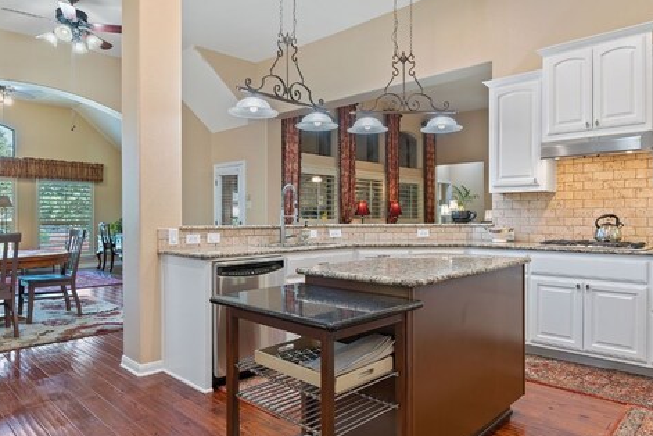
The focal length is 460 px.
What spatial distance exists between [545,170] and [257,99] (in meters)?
2.56

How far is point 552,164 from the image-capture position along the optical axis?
13.3 feet

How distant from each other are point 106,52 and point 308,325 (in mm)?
6803

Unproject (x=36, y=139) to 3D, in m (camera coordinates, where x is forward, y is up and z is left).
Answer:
(9.54, 1.63, 6.05)

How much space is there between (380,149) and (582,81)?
5375 mm

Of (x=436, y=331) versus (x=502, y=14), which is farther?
(x=502, y=14)

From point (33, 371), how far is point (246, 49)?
191 inches

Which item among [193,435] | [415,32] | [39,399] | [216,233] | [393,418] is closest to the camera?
[393,418]

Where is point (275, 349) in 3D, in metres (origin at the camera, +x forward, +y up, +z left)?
(1.84, -0.53, 0.21)

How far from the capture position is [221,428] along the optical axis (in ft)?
8.17

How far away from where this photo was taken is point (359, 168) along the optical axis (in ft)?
28.0

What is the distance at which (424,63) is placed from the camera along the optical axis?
16.4 feet

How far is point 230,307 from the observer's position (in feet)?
5.94

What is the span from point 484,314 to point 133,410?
2121 mm

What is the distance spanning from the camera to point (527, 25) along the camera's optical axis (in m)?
4.26

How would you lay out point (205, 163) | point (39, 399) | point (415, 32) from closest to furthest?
point (39, 399)
point (415, 32)
point (205, 163)

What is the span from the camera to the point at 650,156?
3.65 meters

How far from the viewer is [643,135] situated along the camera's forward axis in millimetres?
3349

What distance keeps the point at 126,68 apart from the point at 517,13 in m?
3.50

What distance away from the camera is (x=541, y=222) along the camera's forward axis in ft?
14.0

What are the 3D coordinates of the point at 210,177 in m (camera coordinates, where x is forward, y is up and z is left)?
(7.88, 0.70, 2.01)

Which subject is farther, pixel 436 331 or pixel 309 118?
pixel 309 118

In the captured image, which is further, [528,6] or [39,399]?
[528,6]
